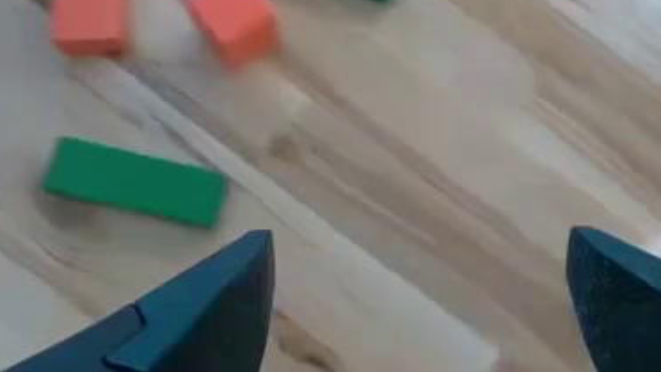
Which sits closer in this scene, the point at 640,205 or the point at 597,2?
the point at 640,205

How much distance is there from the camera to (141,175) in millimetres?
264

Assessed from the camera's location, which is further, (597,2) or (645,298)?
(597,2)

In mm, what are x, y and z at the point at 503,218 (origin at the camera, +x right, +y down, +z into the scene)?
(86, 16, 281)

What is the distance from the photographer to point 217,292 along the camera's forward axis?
0.081 meters

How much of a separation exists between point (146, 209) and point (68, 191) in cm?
3.5

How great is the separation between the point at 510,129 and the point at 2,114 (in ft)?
0.809

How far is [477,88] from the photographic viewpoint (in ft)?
0.963

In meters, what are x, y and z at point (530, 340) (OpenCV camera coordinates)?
(0.094, 0.073, 0.270)

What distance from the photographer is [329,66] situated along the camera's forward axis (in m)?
0.293

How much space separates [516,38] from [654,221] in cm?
11.8

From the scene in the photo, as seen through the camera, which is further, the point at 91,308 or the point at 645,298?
the point at 91,308

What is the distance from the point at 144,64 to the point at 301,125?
0.083m

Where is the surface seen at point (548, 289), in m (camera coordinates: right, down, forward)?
(0.105, 0.050, 0.275)

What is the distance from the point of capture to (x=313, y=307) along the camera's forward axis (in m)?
0.270

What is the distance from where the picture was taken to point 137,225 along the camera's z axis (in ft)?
0.900

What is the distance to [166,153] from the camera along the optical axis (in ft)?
0.923

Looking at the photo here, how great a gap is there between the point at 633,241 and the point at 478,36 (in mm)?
131

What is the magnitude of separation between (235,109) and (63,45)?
85 mm

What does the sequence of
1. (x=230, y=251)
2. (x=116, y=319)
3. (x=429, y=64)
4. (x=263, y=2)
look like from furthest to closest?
(x=429, y=64) > (x=263, y=2) > (x=230, y=251) > (x=116, y=319)

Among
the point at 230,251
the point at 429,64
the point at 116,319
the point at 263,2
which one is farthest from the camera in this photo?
the point at 429,64

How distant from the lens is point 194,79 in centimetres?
28.9

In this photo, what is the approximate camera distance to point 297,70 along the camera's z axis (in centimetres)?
29.2
